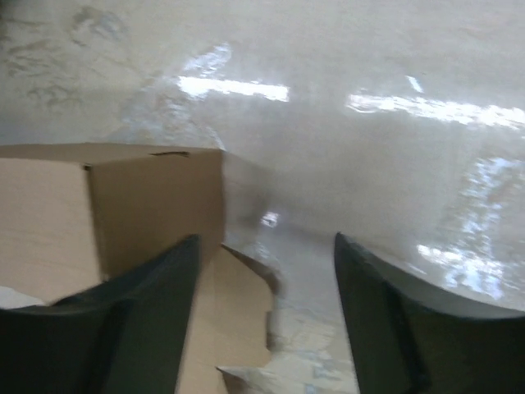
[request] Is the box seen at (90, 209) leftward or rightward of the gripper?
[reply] left
